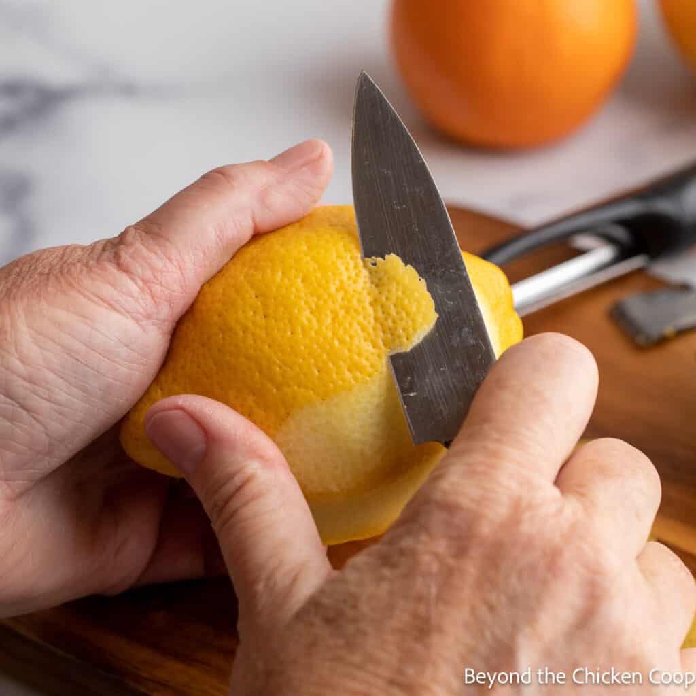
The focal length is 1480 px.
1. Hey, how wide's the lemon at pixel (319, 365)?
0.066 m wide.
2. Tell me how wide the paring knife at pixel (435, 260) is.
About 0.021 m.
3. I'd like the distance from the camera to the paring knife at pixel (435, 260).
0.327 m from the camera.
